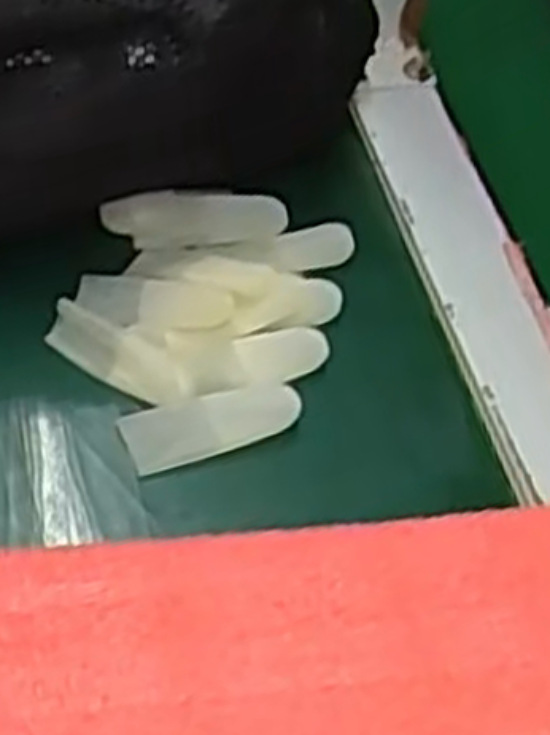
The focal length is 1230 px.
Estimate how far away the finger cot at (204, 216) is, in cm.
46.4
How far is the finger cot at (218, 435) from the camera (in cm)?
39.9
